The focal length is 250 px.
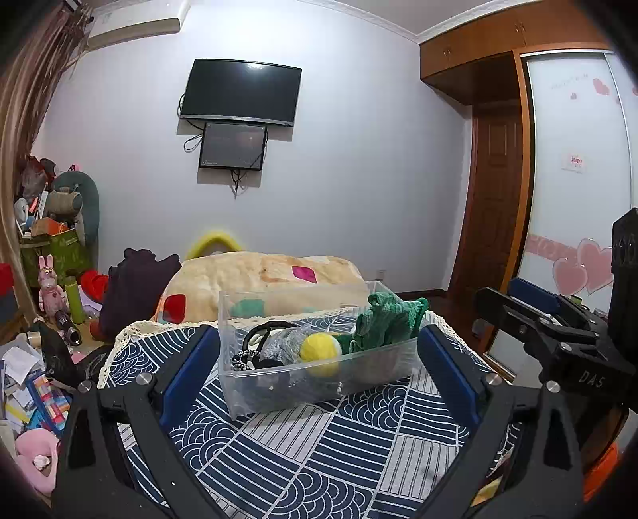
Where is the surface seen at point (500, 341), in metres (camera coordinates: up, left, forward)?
(-0.501, -1.091, 1.119)

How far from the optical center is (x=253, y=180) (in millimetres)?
1465

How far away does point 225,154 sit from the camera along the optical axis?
129.3 centimetres

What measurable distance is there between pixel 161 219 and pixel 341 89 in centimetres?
151.2

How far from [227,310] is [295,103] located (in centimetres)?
146.2

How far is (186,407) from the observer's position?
0.073m

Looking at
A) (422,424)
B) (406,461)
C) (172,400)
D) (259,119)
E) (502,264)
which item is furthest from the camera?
(502,264)

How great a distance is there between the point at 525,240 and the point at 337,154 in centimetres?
132.8

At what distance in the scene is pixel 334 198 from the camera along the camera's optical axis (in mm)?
1681

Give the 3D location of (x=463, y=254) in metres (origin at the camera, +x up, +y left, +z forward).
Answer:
(0.041, -1.386, 2.074)

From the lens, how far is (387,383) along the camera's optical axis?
0.276m

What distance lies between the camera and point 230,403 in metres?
0.200

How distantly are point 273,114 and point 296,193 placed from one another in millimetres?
545

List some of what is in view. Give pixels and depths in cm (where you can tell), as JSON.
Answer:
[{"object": "black cord", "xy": [259, 339]}, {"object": "yellow ball", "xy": [319, 353], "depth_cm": 23.4}, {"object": "green knitted cloth", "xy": [388, 321], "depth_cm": 23.6}, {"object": "beige blanket", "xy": [255, 275], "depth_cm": 77.4}, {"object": "TV", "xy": [239, 92], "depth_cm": 119.5}, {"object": "dark garment", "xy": [135, 283], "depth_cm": 59.4}]

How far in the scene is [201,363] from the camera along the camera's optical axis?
92mm

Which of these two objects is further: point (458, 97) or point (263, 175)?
point (458, 97)

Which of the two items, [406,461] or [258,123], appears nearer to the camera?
[406,461]

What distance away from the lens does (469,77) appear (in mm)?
1293
